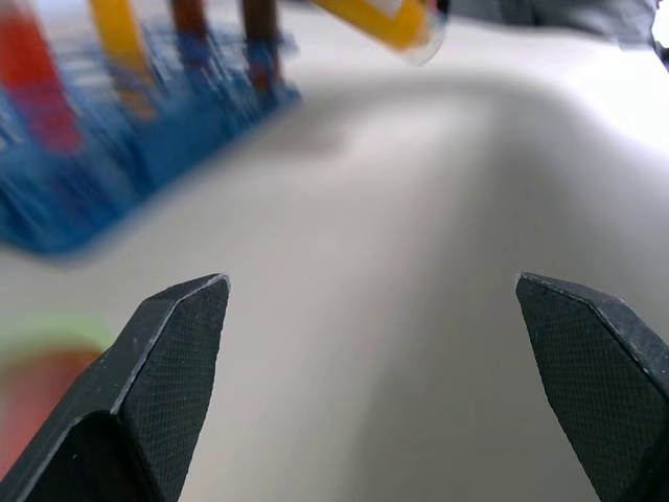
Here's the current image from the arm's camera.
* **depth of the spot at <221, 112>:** 25.7 cm.
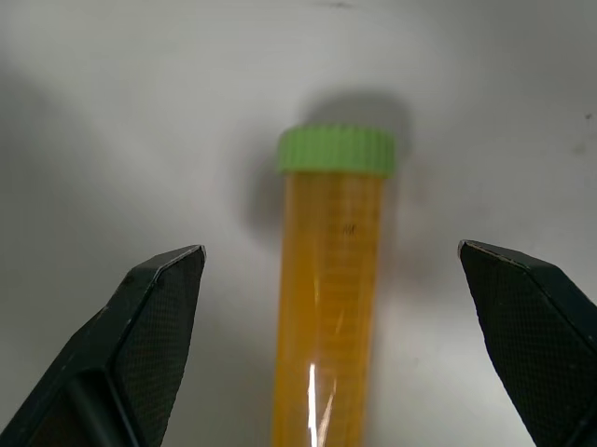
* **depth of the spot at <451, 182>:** 11.6 cm.
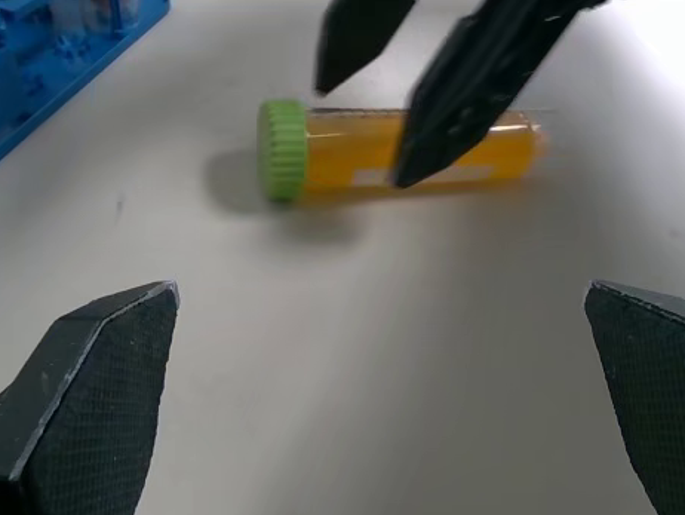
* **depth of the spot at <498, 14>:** 15.2 cm.
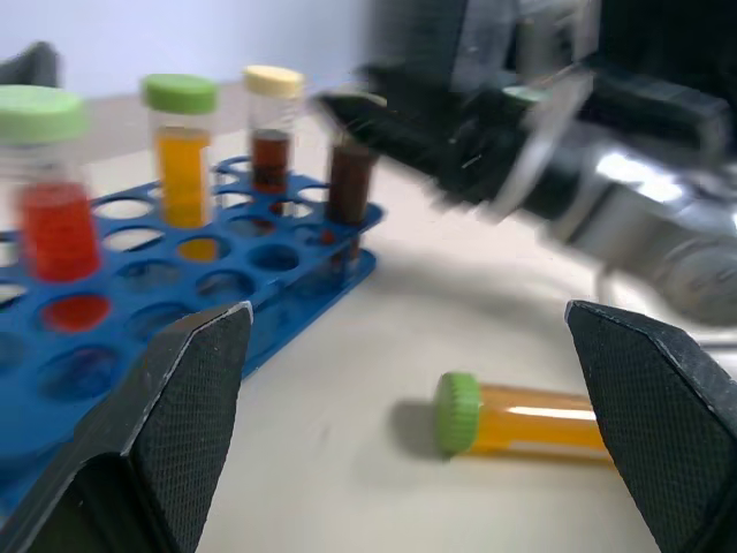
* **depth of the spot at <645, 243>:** 22.1 cm.
